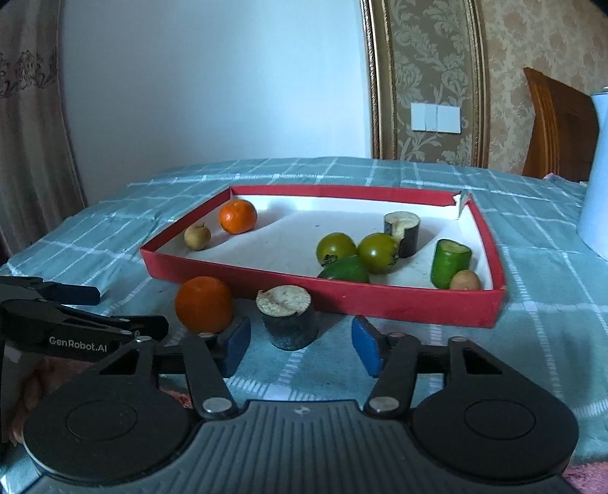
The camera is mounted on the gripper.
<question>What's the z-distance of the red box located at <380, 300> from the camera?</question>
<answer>About 0.183 m.</answer>
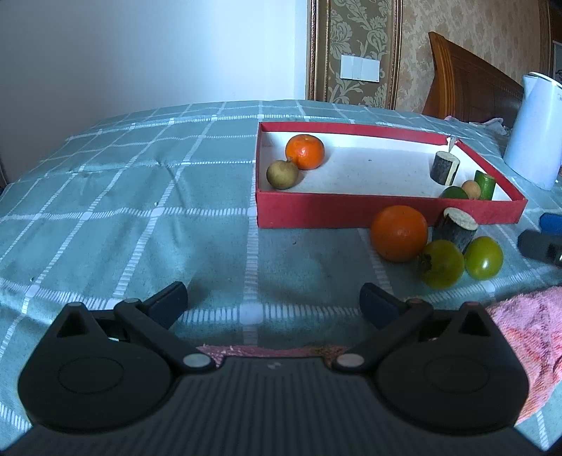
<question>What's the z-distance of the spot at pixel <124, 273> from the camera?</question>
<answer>About 0.166 m.</answer>
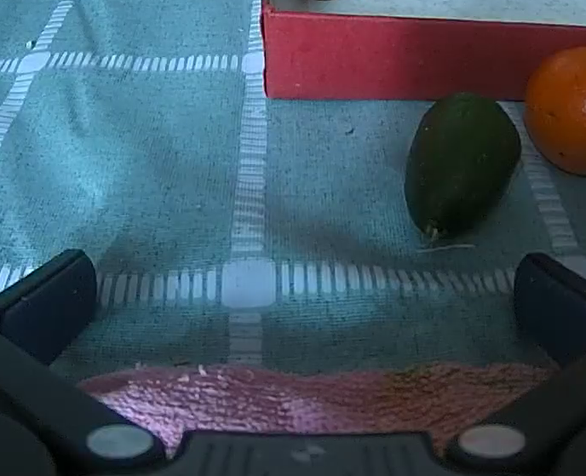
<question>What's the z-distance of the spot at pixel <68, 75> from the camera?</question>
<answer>About 0.226 m.</answer>
